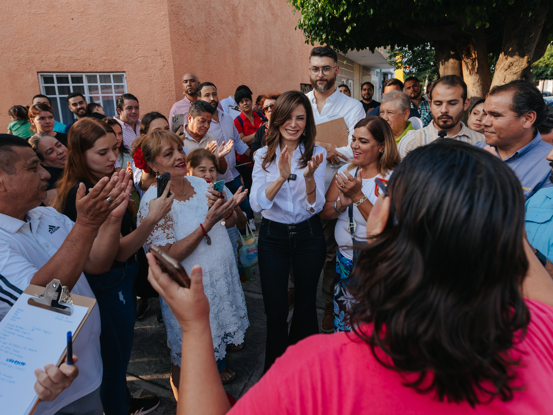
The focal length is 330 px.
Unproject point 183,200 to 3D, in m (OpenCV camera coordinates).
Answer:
(-0.71, -0.05, 2.52)

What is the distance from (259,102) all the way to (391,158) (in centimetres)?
582

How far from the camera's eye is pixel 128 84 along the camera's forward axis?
7303 millimetres

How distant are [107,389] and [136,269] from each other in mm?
765

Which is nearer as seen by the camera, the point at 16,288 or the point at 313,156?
the point at 16,288

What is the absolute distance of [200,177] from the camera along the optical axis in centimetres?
307

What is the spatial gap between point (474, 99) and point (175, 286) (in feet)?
21.9

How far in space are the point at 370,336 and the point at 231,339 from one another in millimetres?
1964

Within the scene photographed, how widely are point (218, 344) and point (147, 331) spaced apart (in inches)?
53.7

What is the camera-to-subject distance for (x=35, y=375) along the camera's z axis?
1.12m

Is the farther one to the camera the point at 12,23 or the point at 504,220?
the point at 12,23

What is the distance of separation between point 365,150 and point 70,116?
288 inches

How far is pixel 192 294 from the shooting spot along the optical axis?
0.95m

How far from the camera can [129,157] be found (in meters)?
4.39

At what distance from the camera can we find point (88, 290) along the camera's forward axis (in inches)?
71.7

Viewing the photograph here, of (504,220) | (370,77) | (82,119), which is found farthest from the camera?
(370,77)

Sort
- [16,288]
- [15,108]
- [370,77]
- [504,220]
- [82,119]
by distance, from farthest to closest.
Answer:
[370,77], [15,108], [82,119], [16,288], [504,220]

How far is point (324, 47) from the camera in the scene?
3550mm

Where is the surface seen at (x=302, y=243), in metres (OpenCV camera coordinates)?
(0.20, 0.28, 2.51)

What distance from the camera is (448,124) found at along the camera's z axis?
3097mm

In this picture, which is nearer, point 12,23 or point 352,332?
point 352,332

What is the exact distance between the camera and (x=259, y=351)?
309 cm

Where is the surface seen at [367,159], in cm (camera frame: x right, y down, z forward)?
(76, -40, 268)
